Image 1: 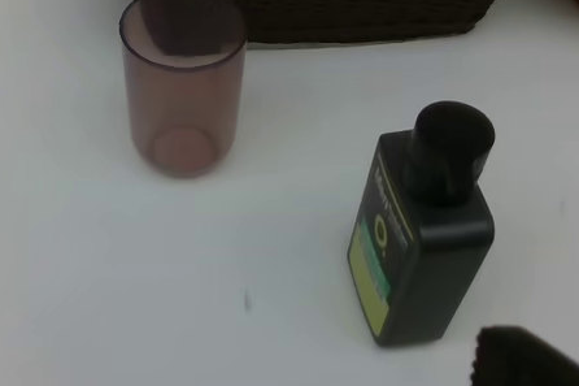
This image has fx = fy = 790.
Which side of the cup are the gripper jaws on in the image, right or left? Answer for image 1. right
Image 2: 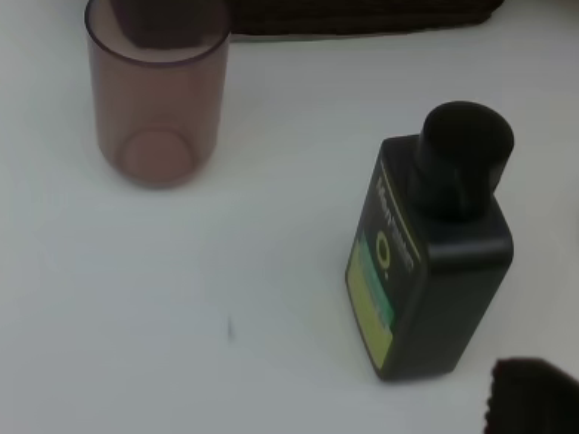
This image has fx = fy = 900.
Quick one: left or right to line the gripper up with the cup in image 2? left
